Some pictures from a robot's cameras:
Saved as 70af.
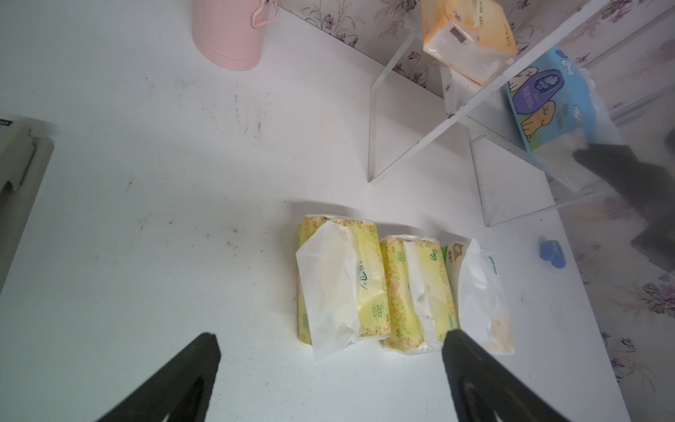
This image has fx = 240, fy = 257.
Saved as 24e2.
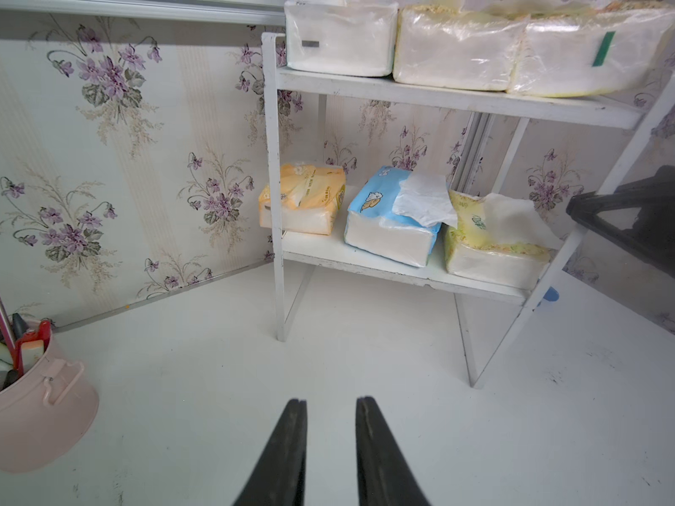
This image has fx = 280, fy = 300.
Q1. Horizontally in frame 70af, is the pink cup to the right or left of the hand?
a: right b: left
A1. b

